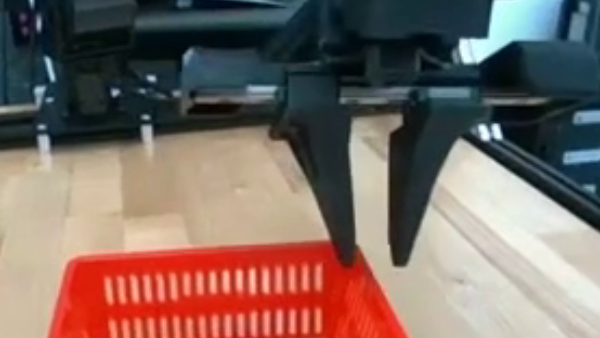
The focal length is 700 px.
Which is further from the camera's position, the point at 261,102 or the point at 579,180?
the point at 579,180

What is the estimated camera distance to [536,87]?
1.119 ft

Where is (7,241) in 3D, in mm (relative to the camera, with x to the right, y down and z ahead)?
(-231, 55, 523)

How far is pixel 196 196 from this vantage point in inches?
24.11

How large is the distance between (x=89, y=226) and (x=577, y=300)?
1.146 feet

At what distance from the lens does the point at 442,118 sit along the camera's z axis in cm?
34.6

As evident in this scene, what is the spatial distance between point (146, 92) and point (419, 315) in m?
0.453

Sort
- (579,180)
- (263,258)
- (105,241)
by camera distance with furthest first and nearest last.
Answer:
1. (579,180)
2. (105,241)
3. (263,258)

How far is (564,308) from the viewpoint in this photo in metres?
0.451

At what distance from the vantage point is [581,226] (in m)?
0.564

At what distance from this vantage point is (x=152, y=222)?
0.561 metres

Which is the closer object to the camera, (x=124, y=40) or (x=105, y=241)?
(x=105, y=241)

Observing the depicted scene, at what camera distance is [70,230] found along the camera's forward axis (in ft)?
1.790

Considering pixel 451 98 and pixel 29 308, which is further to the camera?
pixel 29 308

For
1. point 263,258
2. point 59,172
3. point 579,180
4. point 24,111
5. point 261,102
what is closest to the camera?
point 261,102

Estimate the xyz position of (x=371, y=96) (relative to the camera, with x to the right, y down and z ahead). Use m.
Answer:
(0.030, -0.032, 0.342)

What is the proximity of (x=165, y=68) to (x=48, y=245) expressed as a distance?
62.4 centimetres

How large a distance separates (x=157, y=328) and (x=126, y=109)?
421 millimetres

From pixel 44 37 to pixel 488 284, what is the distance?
492 mm

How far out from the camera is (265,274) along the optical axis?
0.381 metres

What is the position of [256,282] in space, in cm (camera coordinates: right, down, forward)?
(-2.4, 6.2, 38.2)

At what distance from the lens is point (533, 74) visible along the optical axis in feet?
1.118

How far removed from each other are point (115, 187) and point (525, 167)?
1.198 ft
